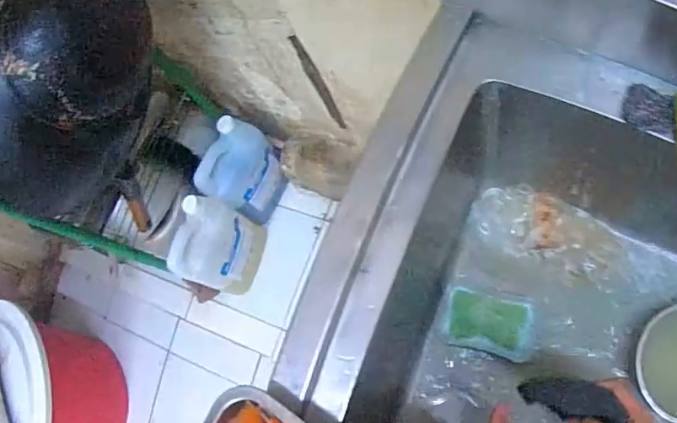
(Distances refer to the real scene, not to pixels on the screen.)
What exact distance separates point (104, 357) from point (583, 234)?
4.877ft

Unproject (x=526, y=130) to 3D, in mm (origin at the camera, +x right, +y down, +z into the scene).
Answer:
(285, -136, 775)

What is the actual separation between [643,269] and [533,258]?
174 mm

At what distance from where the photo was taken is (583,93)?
505 mm

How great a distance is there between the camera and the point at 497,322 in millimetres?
698

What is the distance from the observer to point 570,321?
2.282ft

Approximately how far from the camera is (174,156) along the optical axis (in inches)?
46.28

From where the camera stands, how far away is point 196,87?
1.197 meters

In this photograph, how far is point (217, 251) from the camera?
122.0 cm

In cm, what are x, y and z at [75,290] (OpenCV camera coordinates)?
(-93.6, 20.6, 164.2)

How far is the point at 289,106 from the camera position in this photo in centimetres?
120.1

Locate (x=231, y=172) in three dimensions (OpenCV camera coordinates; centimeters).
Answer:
(-25.9, -10.1, 122.9)

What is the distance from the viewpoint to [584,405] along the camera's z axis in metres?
0.470

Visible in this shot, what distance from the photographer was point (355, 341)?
47.6 centimetres
